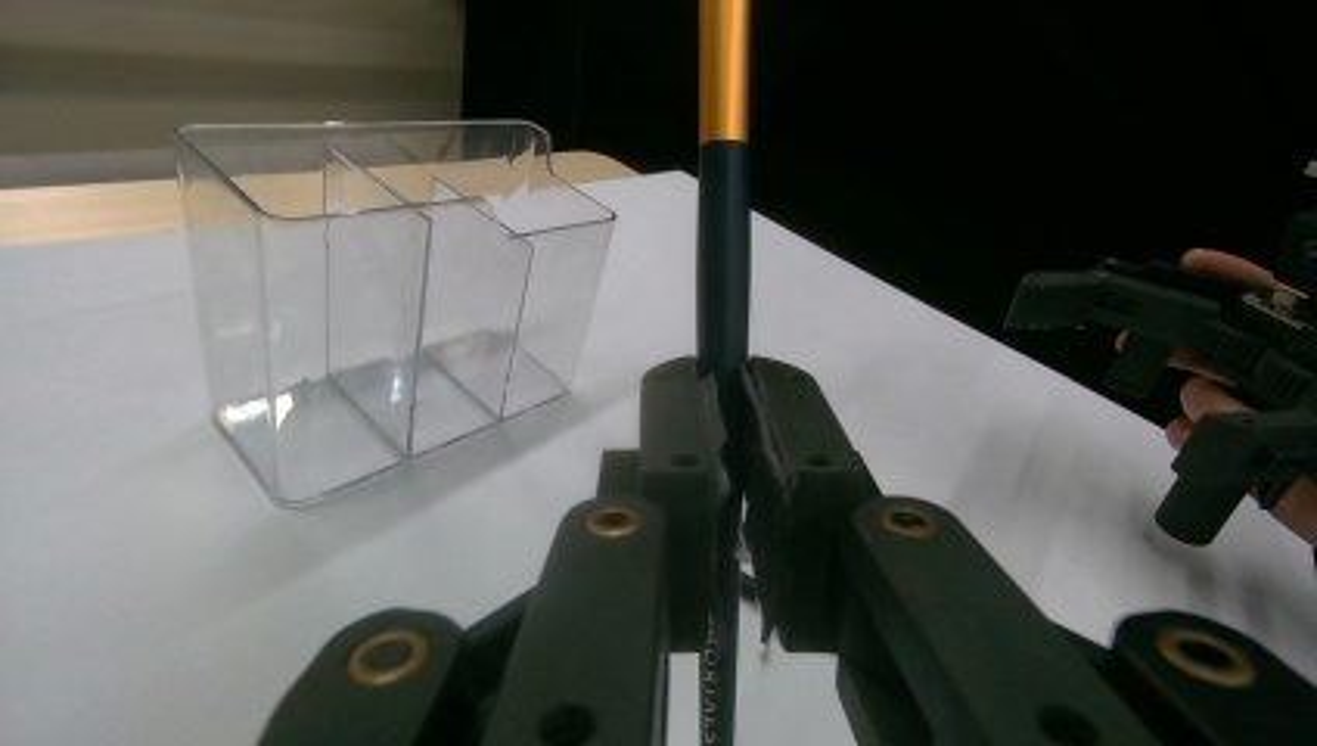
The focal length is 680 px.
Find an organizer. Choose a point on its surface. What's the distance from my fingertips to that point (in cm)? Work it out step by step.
Where the fingertips would meet: pixel (716, 418), depth ~ 11.4 cm
Organizer: pixel (399, 247), depth ~ 18.7 cm
Forward = object depth - fingertip depth = 18.7 - 11.4 = 7.3 cm
Right of the fingertips ~ -8.2 cm
Down from the fingertips ~ -4.3 cm
Distance = sqrt(forward**2 + right**2 + down**2) = sqrt(7.3**2 + (-8.2)**2 + (-4.3)**2) = 11.8 cm
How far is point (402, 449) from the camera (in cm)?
23.5
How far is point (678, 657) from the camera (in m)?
0.210
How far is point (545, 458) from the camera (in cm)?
26.4
